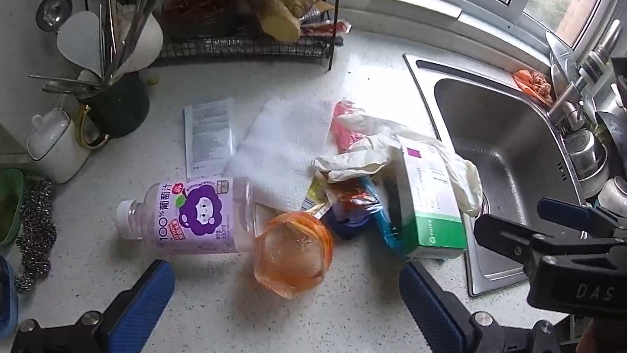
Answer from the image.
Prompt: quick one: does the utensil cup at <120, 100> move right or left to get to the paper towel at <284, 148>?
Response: right

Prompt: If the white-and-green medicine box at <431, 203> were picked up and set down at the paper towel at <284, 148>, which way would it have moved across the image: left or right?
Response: left

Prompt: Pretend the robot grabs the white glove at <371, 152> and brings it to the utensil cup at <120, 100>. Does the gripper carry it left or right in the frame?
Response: left

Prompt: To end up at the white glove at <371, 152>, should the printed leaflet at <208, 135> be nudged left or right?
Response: right

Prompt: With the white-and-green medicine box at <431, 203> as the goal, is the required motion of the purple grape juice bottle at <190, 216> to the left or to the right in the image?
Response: right

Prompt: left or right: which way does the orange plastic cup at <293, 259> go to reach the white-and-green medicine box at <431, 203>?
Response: right

